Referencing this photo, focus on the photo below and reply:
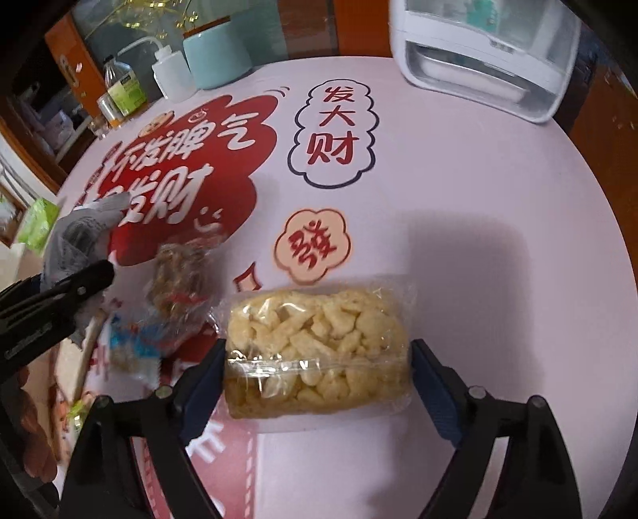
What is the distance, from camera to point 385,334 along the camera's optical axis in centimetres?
10.1

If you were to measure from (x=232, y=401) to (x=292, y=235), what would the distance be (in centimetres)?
11.0

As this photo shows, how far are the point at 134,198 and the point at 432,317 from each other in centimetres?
31.7

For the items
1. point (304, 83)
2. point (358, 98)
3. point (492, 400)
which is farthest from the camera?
point (304, 83)

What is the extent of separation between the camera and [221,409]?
0.12 m

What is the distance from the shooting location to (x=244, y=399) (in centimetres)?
9.3

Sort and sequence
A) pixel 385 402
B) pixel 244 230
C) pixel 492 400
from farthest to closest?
pixel 244 230, pixel 385 402, pixel 492 400

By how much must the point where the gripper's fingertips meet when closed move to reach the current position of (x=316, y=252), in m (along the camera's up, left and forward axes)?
(0.051, 0.003, 0.026)

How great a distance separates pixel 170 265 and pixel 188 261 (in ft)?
0.04

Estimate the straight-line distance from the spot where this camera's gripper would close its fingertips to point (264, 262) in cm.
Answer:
6.5

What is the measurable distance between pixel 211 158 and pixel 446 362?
0.874 ft

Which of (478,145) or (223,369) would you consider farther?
(478,145)

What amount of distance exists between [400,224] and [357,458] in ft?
0.48

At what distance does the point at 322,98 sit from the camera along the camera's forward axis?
0.24 meters

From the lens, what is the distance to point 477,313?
4.98 inches

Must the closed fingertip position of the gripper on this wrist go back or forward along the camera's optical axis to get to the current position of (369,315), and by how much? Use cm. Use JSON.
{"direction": "back", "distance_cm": 2.5}

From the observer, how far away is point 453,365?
11.8cm

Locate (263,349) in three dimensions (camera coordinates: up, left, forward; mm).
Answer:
(-32, 24, 100)

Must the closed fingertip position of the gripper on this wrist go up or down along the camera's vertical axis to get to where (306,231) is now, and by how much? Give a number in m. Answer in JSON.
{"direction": "up", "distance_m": 0.066}

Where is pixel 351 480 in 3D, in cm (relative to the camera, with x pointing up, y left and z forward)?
(-11.4, -1.8, 9.9)

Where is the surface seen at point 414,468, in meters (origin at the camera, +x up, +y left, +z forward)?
(-0.109, -0.053, 0.097)

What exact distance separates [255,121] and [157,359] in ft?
0.84

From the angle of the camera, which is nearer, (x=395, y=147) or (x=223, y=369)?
(x=223, y=369)

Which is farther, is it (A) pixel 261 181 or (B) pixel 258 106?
(B) pixel 258 106

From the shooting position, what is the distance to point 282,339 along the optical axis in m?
0.10

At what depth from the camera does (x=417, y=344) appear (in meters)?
0.10

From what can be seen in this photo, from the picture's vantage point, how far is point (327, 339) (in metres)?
0.10
